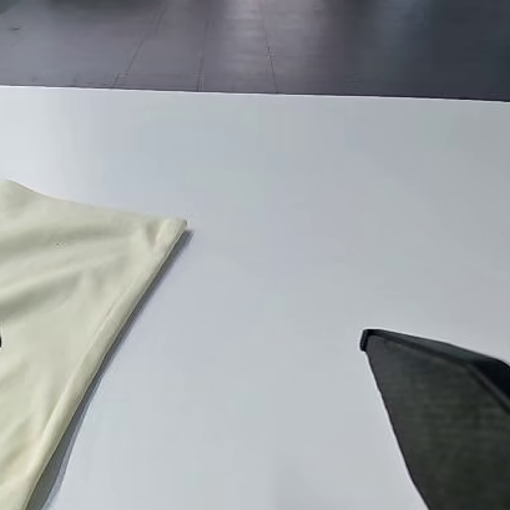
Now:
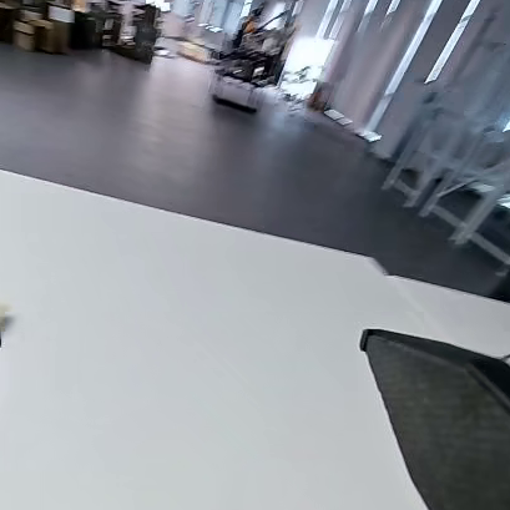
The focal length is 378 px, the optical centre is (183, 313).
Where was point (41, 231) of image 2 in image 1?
[164, 140]
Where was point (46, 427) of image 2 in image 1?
[204, 311]
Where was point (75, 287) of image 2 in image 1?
[206, 187]
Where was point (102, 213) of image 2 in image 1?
[220, 111]
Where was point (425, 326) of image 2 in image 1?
out of view
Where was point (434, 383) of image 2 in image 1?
on the gripper
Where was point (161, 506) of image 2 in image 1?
[326, 377]
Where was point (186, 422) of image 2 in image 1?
[341, 302]
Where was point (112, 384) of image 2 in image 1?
[259, 272]
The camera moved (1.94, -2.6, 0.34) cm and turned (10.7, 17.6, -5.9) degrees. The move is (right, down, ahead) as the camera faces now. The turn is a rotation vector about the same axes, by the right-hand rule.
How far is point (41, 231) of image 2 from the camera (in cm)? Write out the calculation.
Same point in image 1: (164, 140)
Lens distortion: small
Corrected for the turn = (164, 140) rotated by (-10.7, -17.6, 5.9) degrees = (62, 206)
Shift in y = 206 − 231 = -25 px
Pixels from centre = 206 − 313 = -107 px
Depth = (focal length × move down − pixels from centre × move ahead) ÷ shift = (378 × (-2.6) − (-107) × 0.34) ÷ (-25) = (-982.8 − (-36.38)) ÷ (-25) = -946.42 ÷ (-25) = 37.9 cm
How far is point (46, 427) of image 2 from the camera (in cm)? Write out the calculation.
Same point in image 1: (204, 311)
Lens distortion: small
Corrected for the turn = (204, 311) rotated by (-10.7, -17.6, 5.9) degrees = (81, 380)
Shift in y = 380 − 427 = -47 px
Pixels from centre = 380 − 313 = 67 px
Depth = (focal length × move down − pixels from centre × move ahead) ÷ shift = (378 × (-2.6) − 67 × 0.34) ÷ (-47) = (-982.8 − 22.78) ÷ (-47) = -1005.58 ÷ (-47) = 21.4 cm
